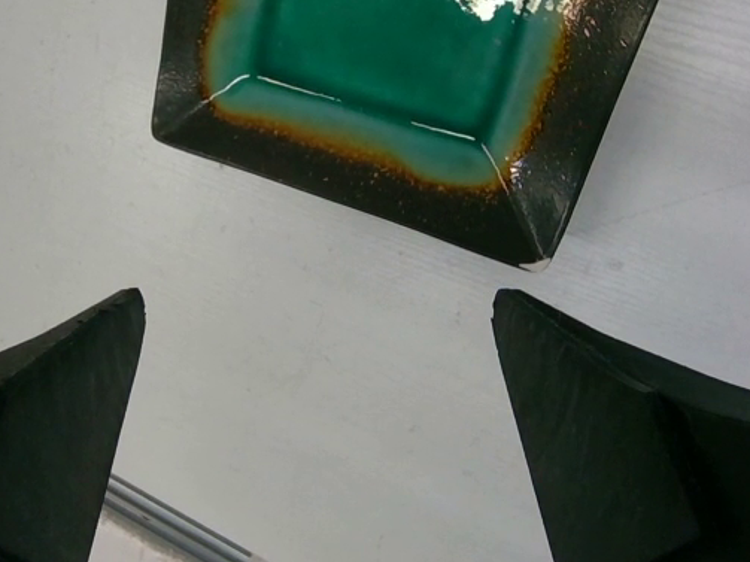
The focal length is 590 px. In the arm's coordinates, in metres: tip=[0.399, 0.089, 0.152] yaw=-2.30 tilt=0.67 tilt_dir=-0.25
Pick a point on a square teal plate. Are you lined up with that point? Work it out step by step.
Square teal plate: at (422, 15)
Where the gripper would land if lowered vertically: (413, 195)
Gap right in the picture: about 0.000 m
Gap up in the picture: about 0.078 m
Picture right, in the arm's axes = (cos(yaw), sin(yaw)) = (cos(-2.30), sin(-2.30)) = (-0.666, -0.746)
Picture up, in the arm's axes = (-sin(yaw), cos(yaw)) = (0.746, -0.666)
Move = gap right * picture right + gap up * picture up = 0.000 * (-0.666, -0.746) + 0.078 * (0.746, -0.666) = (0.058, -0.052) m
Target = tip + move = (0.399, 0.089) + (0.058, -0.052) = (0.457, 0.037) m
Distance to move = sqrt(0.058^2 + (-0.052)^2) = 0.078 m
Lined up (within 0.02 m)? 0.078 >= 0.02, so no
